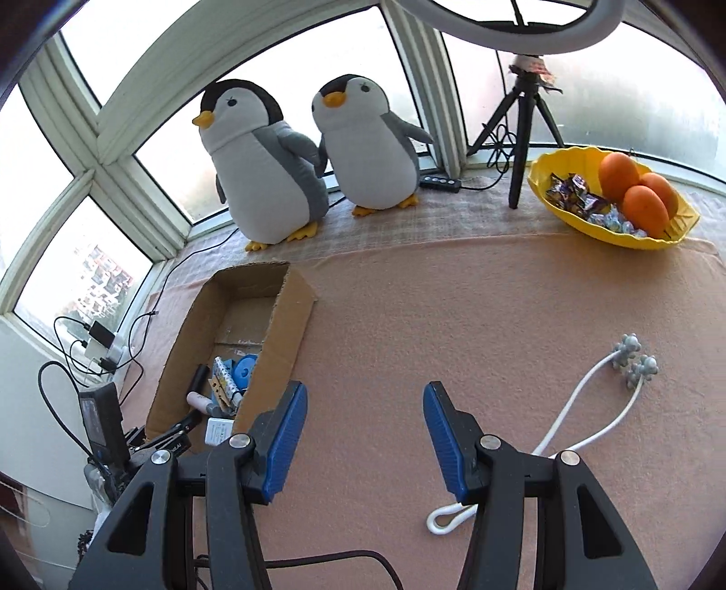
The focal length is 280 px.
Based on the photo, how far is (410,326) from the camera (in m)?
0.286

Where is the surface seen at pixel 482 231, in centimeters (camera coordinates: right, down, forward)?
(15.0, -10.7, 32.5)

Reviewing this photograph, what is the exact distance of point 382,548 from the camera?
0.581 ft

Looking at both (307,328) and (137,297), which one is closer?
(307,328)

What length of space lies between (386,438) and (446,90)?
0.439m

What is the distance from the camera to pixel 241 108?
0.933 ft

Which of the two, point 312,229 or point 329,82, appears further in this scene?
point 312,229

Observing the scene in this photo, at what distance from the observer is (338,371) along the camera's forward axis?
0.941ft

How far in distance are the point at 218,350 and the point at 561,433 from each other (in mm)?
421

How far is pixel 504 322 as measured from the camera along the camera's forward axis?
252mm

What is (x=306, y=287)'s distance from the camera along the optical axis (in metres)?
0.328

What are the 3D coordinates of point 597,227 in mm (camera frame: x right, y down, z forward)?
(245, -93, 208)

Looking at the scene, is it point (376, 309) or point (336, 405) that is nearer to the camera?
point (336, 405)

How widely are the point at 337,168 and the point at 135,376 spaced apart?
550 mm

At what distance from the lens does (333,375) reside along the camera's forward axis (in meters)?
0.286

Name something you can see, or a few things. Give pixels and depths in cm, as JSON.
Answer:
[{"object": "black tripod", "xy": [522, 136], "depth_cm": 26.0}, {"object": "box", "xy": [291, 327], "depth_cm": 29.9}]

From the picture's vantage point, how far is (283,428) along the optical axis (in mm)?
86

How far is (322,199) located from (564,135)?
44.5cm
